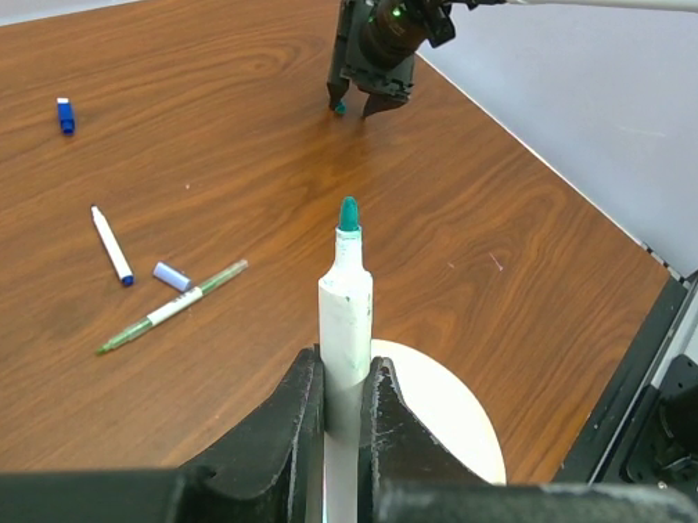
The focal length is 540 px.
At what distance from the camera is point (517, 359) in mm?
536

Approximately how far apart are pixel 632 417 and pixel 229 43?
2.085 ft

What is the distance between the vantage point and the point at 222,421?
0.412 m

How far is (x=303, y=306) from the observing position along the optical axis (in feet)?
1.622

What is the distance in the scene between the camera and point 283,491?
7.2cm

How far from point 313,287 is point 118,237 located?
17.5cm

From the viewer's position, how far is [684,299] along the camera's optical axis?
2.250 ft

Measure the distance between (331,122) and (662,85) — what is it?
0.425m

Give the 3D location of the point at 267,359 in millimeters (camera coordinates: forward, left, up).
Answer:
(453, 67, -82)

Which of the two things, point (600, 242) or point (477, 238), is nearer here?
point (477, 238)

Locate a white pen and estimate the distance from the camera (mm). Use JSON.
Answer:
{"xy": [345, 285], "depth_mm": 120}

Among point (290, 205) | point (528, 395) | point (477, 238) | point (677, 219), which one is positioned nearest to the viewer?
point (528, 395)

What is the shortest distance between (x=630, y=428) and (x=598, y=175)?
0.400 metres

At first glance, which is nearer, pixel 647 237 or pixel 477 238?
pixel 477 238

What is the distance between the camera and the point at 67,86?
0.559 m

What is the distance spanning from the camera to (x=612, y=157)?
752 millimetres

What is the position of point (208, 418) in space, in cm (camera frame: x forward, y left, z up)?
(41.1, 10.6, -11.9)

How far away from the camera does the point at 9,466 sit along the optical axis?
35.4 centimetres
